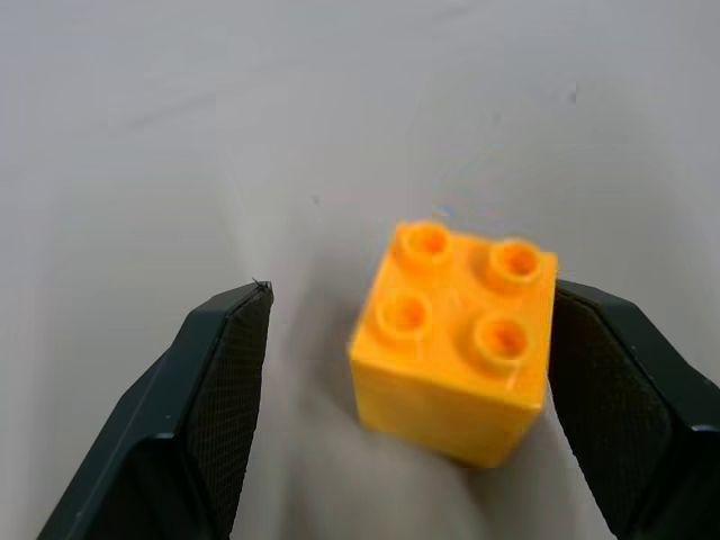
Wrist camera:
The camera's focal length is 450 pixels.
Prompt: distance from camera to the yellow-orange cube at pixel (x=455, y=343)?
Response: 75 mm

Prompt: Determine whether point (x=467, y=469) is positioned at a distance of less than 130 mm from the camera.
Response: Yes

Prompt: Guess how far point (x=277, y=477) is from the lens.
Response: 95 mm

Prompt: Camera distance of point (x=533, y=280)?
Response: 76 mm

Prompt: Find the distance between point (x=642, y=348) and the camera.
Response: 66 mm

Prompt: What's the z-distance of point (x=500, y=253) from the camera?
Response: 79 mm

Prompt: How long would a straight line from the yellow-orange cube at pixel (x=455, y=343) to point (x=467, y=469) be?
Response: 36 mm

